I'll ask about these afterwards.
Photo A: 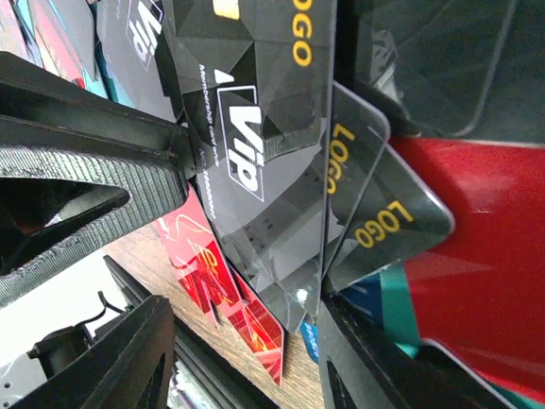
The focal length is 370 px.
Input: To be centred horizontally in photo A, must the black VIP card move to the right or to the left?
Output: Left
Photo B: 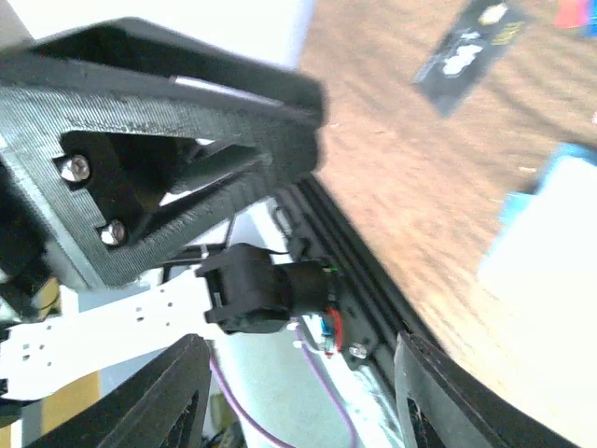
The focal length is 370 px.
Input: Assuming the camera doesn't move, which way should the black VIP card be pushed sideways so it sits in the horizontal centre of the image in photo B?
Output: Left
